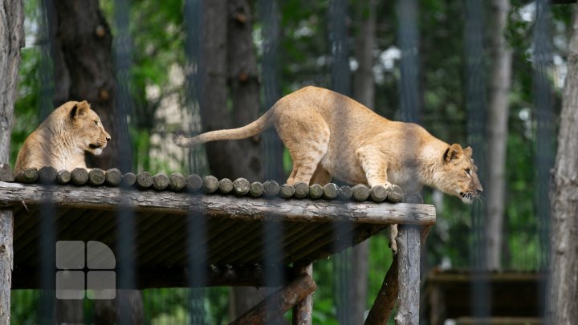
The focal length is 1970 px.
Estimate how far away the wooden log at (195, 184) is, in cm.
1152.3
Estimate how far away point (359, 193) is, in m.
12.398
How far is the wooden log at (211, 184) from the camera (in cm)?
1176.6
